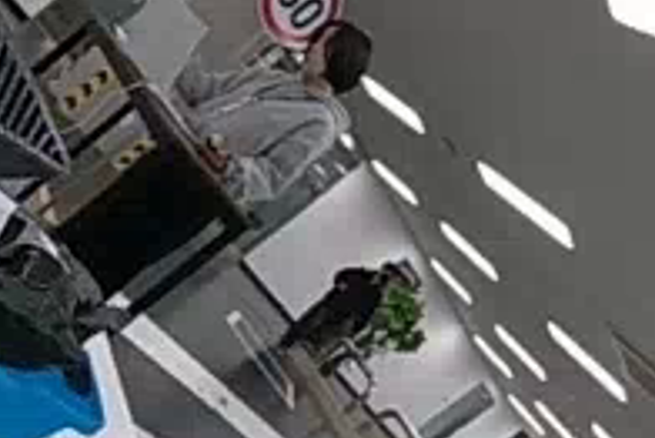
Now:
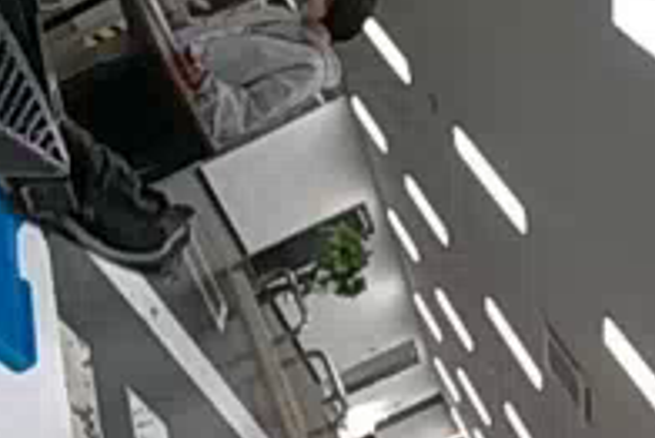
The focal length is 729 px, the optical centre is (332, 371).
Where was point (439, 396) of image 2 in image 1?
[522, 433]
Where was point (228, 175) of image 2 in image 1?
[269, 259]
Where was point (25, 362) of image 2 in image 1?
[94, 424]
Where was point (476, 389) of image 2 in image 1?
[558, 417]
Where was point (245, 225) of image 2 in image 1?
[294, 302]
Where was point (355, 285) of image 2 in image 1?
[414, 339]
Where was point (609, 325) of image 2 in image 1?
out of view
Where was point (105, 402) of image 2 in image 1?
out of view
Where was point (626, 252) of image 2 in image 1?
out of view
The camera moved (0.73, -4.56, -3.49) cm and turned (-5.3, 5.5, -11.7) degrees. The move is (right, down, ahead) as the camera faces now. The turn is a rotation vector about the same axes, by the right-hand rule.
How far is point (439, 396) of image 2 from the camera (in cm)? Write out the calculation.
In image 1: (522, 433)
Lens distortion: small
Without the rotation = (522, 433) rotated by (5.3, -5.5, 11.7) degrees = (439, 395)
Shift in y = 395 - 396 = -1 px, too small to triangulate
Estimated depth ≈ 692.9 cm
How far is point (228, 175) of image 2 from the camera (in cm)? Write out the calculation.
In image 1: (269, 259)
Lens distortion: small
Without the rotation = (269, 259) rotated by (5.3, -5.5, 11.7) degrees = (228, 169)
Shift in y = 169 - 175 = -6 px, too small to triangulate
Estimated depth ≈ 662.5 cm
